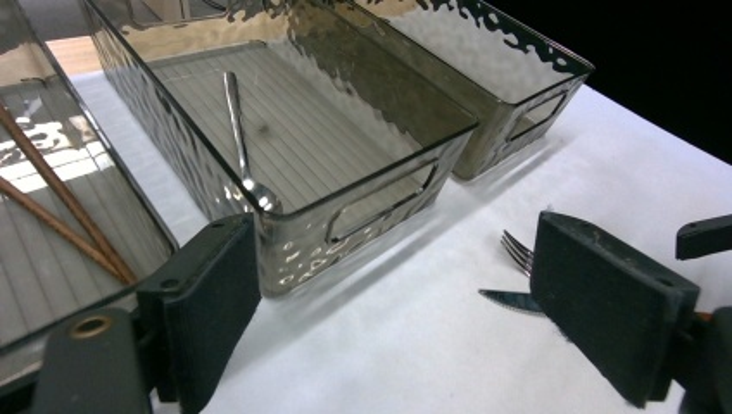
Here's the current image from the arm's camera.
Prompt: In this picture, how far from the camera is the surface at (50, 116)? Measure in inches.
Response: 10.3 inches

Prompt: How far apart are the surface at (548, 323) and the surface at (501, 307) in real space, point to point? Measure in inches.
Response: 1.2 inches

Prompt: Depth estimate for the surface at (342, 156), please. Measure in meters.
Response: 0.298 meters

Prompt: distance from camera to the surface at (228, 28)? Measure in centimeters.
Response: 35.8 centimeters

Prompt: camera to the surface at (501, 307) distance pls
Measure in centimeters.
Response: 23.9 centimeters

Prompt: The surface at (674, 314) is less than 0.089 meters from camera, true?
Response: Yes

